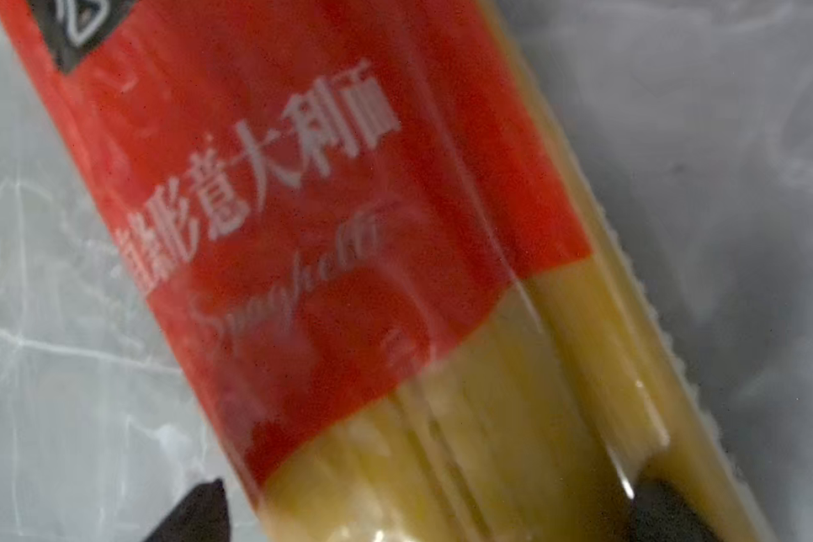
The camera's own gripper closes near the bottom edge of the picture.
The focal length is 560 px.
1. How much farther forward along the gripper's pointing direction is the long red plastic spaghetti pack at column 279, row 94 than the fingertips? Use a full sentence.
In the gripper's forward direction, the gap from the tips to the long red plastic spaghetti pack at column 279, row 94 measures 1.5 cm.
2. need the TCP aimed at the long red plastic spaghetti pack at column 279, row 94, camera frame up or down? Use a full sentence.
In my own camera frame, to point at the long red plastic spaghetti pack at column 279, row 94 I have to go up.
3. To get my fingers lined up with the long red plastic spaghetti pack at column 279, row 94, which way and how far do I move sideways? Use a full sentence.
The left-right offset of the long red plastic spaghetti pack at column 279, row 94 with respect to the end effector is 1.9 cm to the left.
